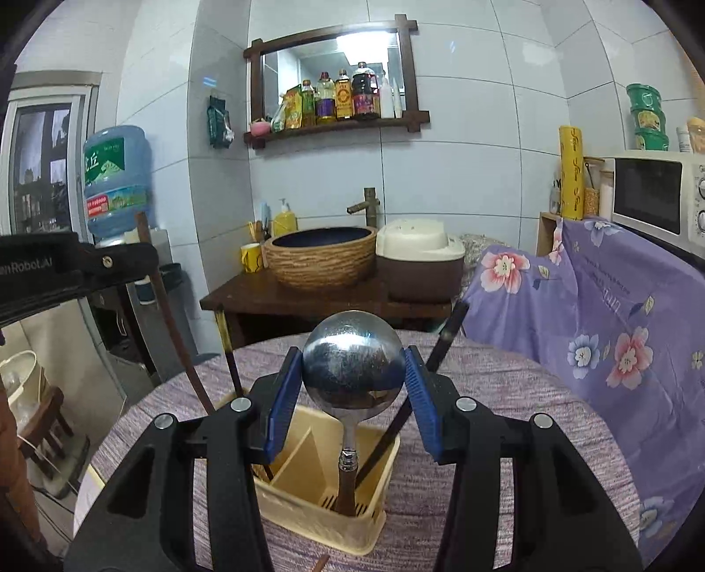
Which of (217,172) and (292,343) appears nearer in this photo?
(292,343)

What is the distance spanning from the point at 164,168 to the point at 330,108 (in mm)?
660

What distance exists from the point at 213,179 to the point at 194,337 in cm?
64.3

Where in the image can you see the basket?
(308, 519)

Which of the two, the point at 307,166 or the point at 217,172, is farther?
the point at 307,166

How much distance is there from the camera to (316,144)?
1.02 m

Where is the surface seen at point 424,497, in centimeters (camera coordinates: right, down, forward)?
(7.8, 23.7, 22.2)

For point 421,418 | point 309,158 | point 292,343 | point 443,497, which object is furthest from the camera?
point 309,158

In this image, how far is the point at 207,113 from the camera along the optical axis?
75.3cm

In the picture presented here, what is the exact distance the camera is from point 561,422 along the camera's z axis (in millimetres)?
264

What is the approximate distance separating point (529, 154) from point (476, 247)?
0.55 m

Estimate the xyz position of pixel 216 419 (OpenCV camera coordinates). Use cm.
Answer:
(-4.2, 4.2, 6.8)

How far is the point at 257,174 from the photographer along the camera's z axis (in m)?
1.10

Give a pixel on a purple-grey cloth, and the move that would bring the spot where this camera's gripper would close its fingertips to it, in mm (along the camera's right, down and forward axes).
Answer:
(506, 396), offset (235, 137, 214)

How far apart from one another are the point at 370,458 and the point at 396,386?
8.9 centimetres

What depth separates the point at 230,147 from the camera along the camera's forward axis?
0.94 metres

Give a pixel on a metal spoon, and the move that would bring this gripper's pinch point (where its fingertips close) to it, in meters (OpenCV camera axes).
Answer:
[352, 383], offset (-0.001, 0.004, -0.024)

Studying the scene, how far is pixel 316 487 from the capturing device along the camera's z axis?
0.672 ft

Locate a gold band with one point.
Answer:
[224, 331]

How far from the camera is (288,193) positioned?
43.93 inches

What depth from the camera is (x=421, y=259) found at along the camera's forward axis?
0.62 meters
